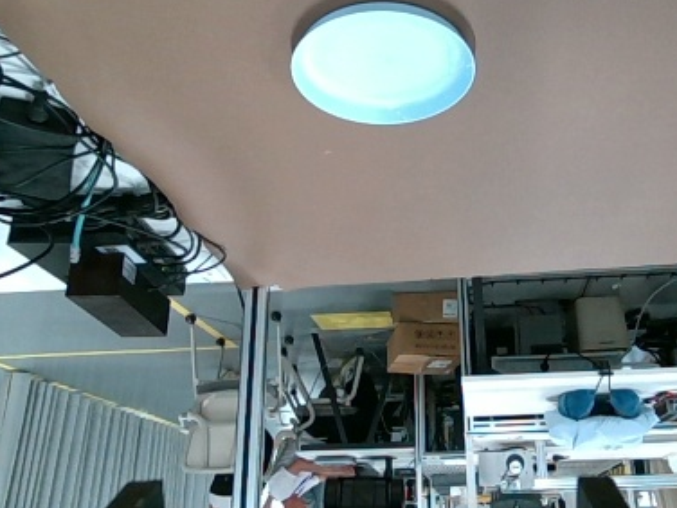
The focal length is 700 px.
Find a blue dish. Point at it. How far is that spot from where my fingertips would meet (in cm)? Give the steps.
Where the fingertips would meet: pixel (372, 490), depth ≈ 16.4 cm
Blue dish: pixel (382, 63), depth ≈ 72.0 cm
Forward = object depth - fingertip depth = 72.0 - 16.4 = 55.6 cm
Right of the fingertips ≈ -2.6 cm
Down from the fingertips ≈ -23.8 cm
Distance = sqrt(forward^2 + right^2 + down^2) = sqrt(55.6^2 + (-2.6)^2 + (-23.8)^2) = 60.5 cm
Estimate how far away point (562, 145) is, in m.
0.882
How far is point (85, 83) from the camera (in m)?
0.740
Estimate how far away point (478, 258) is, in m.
1.232
